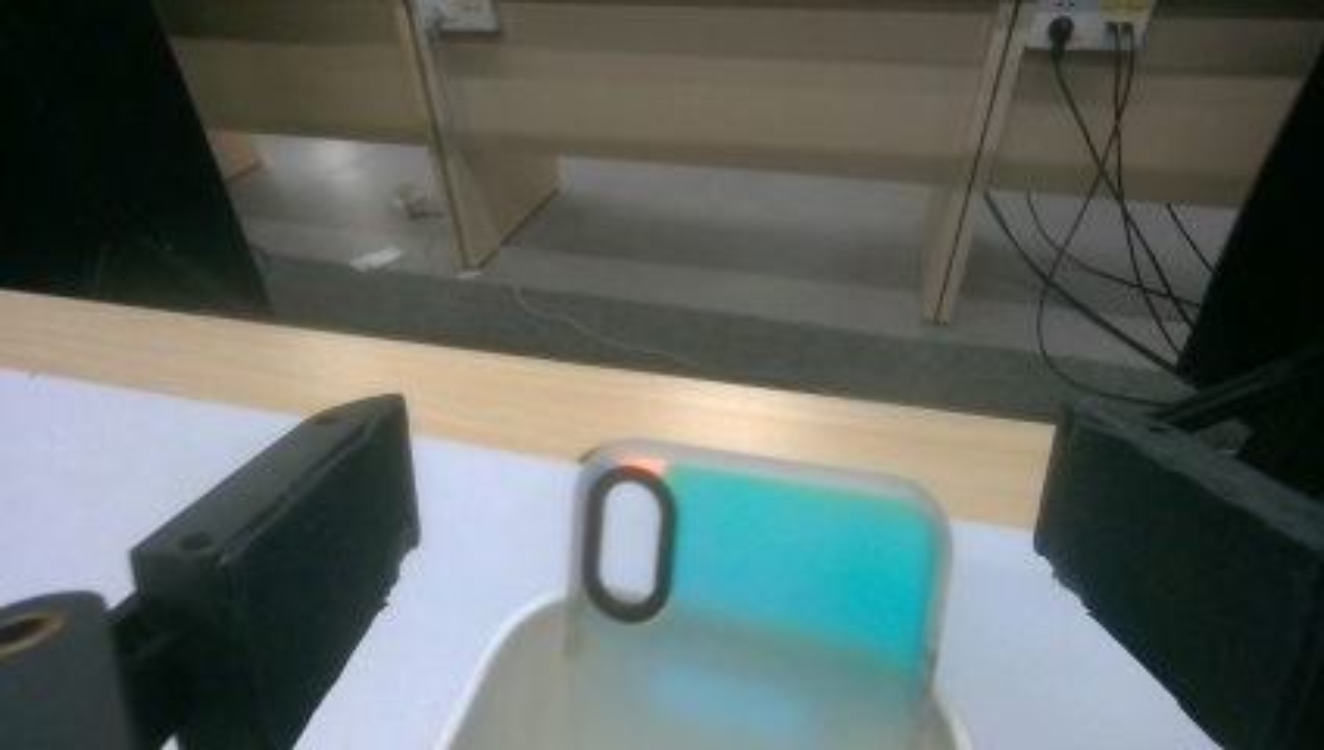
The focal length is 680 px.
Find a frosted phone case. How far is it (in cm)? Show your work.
Pixel: (766, 651)
Edges: (574, 592), (938, 619)
Size in pixels = sqrt((938 - 574)^2 + (619 - 592)^2) = 365 px
Physical size ≈ 7.3 cm
Depth = focal length * physical size / size in pixels = 680 * 7.3 / 365 = 13.6 cm
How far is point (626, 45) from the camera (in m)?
1.403
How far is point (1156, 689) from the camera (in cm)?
23.2
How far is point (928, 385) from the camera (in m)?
1.431
